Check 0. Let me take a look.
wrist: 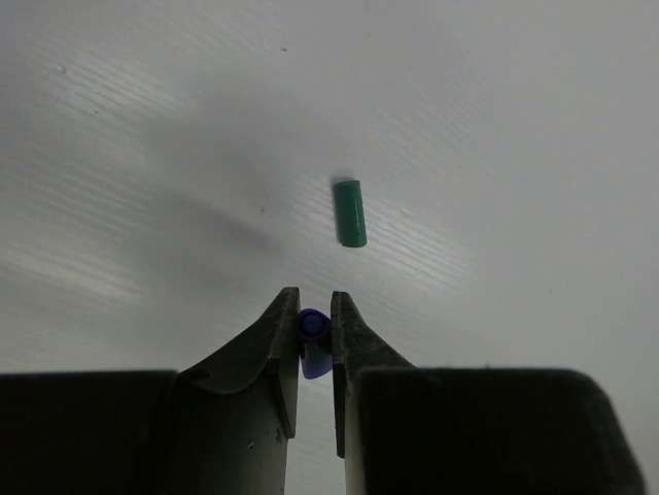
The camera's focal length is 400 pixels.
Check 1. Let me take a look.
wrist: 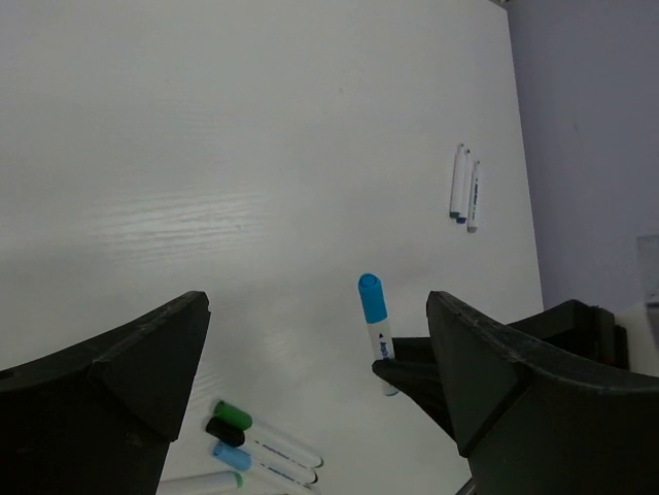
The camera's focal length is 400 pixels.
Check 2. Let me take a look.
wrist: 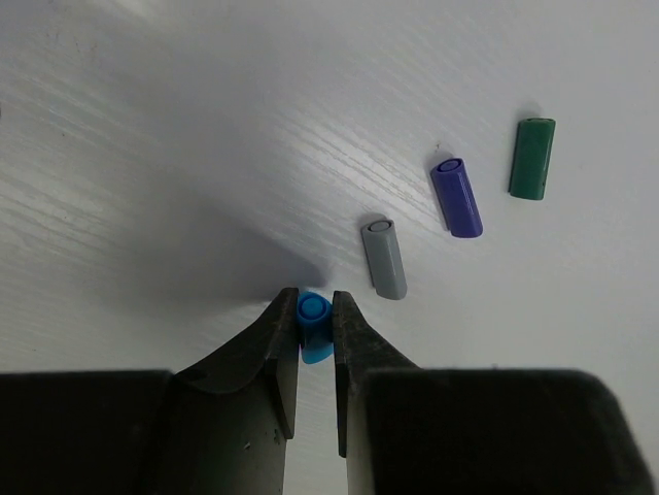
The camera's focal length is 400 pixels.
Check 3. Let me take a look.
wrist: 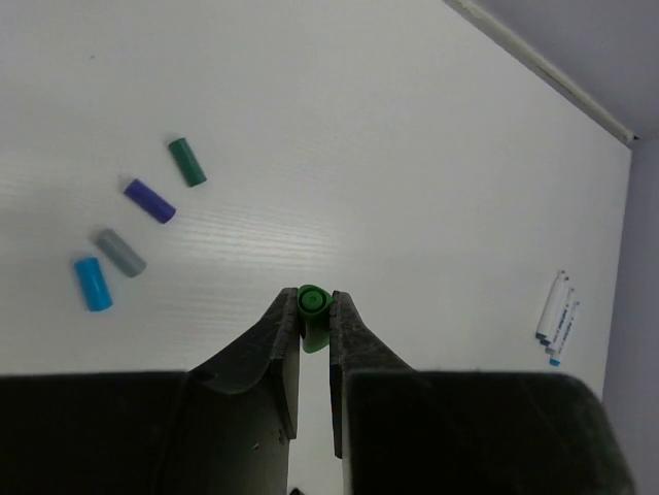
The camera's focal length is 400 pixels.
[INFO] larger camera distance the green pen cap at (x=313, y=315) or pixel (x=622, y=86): pixel (x=622, y=86)
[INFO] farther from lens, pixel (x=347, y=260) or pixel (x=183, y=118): pixel (x=347, y=260)
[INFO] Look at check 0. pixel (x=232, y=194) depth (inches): 6.9
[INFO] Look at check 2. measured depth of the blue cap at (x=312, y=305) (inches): 5.2
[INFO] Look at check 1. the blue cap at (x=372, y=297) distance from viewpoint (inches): 8.7
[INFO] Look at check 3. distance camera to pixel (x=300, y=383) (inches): 4.1
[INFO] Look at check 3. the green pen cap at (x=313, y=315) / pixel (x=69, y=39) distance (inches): 8.6
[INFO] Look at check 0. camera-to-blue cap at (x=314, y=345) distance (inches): 5.0
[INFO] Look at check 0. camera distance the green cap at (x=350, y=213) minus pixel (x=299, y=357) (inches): 2.2
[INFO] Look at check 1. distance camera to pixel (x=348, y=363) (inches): 15.7
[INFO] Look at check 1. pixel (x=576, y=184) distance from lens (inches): 27.8
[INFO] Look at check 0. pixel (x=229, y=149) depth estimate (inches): 6.7
